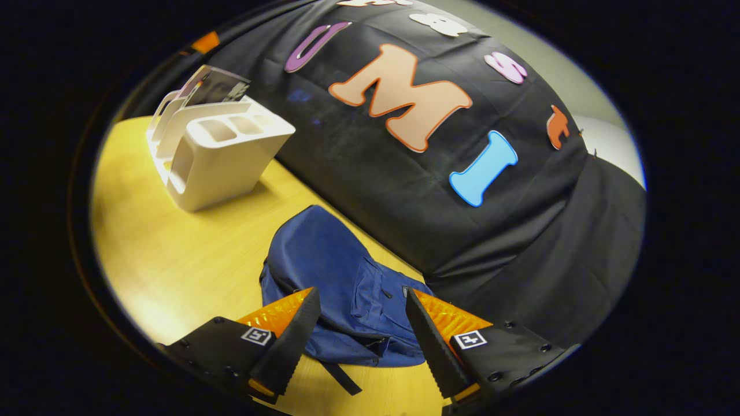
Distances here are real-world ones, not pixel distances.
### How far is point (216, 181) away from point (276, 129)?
approximately 17.2 cm

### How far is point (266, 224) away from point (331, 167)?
approximately 32.9 cm

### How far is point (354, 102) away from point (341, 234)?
approximately 44.9 cm

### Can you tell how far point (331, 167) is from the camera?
approximately 58.0 cm

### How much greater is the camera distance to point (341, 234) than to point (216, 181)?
approximately 12.9 cm

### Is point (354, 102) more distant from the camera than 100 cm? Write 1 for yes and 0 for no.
0

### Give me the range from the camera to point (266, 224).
approximately 32.9 cm

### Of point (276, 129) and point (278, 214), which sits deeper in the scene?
point (278, 214)

